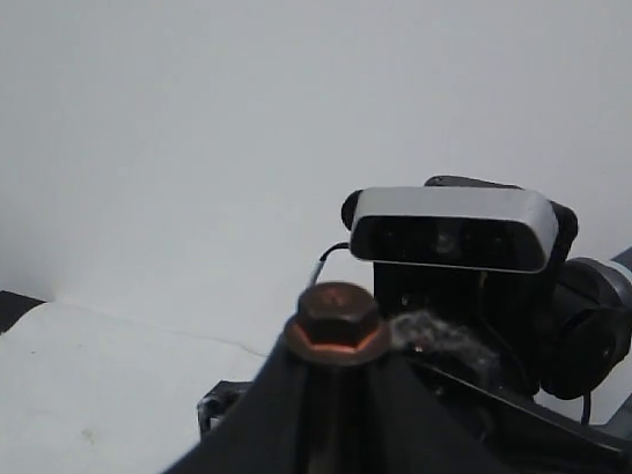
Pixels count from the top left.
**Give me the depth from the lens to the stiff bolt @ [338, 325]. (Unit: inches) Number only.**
3.9

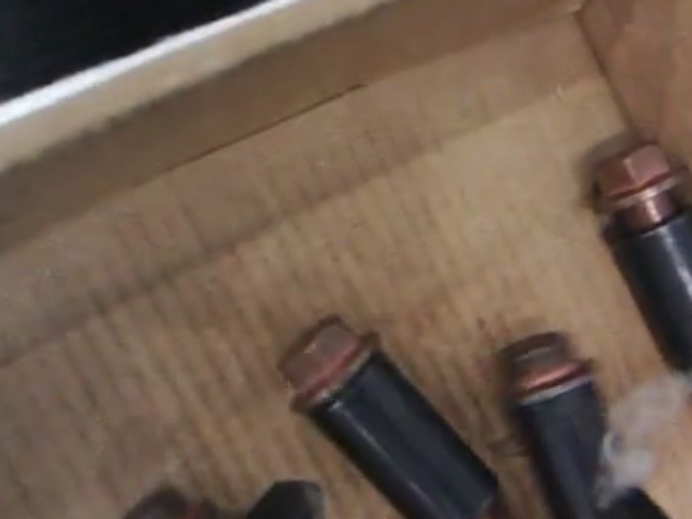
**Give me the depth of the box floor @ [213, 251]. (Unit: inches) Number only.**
6.8

